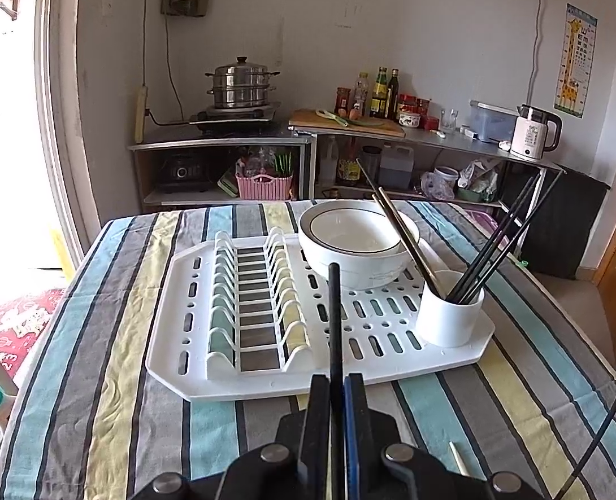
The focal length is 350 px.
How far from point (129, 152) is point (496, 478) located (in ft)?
4.859

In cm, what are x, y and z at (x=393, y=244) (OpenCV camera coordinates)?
(11.0, -0.8, 43.9)

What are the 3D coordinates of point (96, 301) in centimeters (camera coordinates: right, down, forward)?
(-29.6, 6.2, 41.6)

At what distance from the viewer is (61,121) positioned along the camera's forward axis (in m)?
0.897

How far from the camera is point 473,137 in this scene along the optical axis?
1.467m

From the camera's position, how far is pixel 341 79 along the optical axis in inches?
60.55

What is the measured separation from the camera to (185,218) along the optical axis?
0.619 meters

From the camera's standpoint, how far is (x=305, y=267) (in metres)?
0.489

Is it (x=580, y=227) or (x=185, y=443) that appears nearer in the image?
(x=185, y=443)

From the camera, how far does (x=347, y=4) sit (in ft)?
4.428

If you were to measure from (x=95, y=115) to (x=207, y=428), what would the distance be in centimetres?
115.3

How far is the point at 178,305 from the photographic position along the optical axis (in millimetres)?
403

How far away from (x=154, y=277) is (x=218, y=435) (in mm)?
274

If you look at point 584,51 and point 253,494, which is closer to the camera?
point 253,494

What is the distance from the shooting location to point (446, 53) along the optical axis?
1.425 m

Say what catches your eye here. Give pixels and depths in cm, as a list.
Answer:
- wooden chopstick (458,459): 24.2 cm
- kettle (534,132): 115.9 cm
- striped tablecloth (113,386): 30.2 cm
- white cup (451,318): 33.2 cm
- white drying rack (204,301): 41.1 cm
- steamer pot (242,90): 129.1 cm

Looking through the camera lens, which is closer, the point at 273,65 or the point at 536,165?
the point at 536,165

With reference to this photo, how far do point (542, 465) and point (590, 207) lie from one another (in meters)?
1.984
